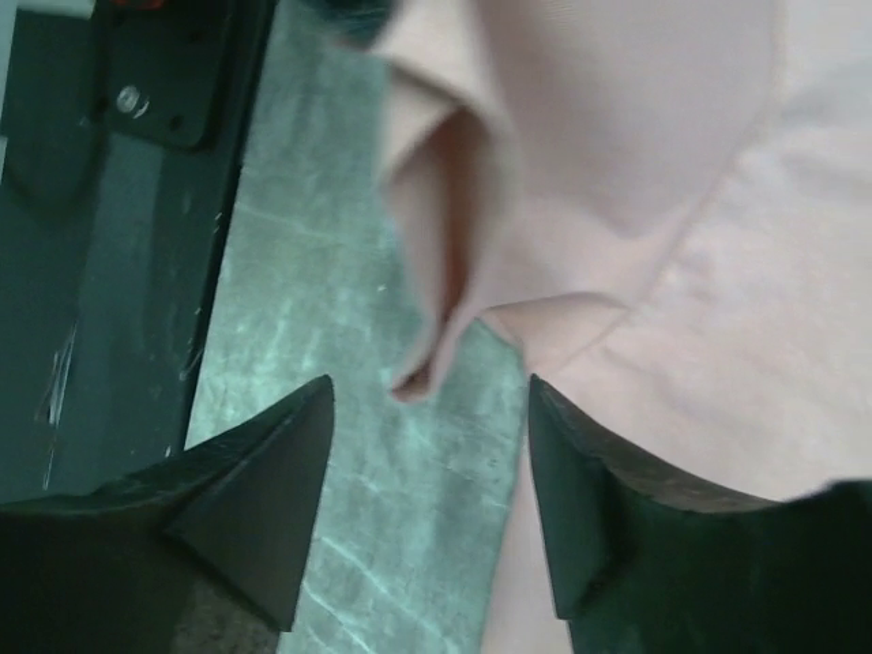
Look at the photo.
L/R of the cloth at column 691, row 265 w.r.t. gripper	right
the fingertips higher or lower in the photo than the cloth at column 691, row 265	lower
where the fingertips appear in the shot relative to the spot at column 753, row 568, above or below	above
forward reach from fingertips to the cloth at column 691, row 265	8.1 cm
